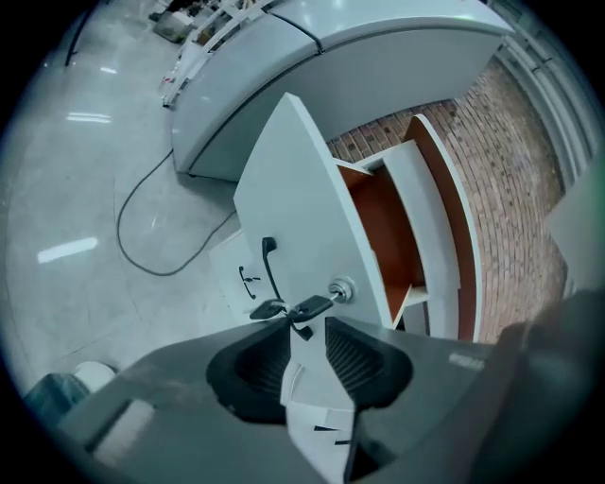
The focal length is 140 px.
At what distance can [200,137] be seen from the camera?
0.350 m

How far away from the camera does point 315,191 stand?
0.296 ft

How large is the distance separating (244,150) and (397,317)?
0.742 meters

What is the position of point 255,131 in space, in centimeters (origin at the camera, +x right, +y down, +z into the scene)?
(-19.0, -42.7, 43.7)

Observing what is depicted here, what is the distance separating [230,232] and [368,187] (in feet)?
1.972

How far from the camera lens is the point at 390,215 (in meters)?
0.305

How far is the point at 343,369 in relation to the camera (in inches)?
2.85

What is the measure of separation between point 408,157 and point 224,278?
2.090 feet

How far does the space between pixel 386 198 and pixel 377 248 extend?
0.126 meters

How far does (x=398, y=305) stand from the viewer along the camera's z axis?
0.788 feet

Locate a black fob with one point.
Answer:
(307, 307)

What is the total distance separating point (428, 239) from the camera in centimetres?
22.8

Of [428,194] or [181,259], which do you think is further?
[181,259]

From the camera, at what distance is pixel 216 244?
54.8 centimetres

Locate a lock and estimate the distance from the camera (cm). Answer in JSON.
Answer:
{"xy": [340, 288], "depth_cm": 10.3}

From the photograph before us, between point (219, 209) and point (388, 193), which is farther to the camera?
point (219, 209)

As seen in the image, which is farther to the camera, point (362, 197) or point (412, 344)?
point (362, 197)

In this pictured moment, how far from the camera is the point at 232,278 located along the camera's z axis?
1.498 ft

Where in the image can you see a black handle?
[269,266]

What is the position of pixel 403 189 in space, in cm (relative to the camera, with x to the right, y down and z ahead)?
(18.6, -10.7, 23.4)
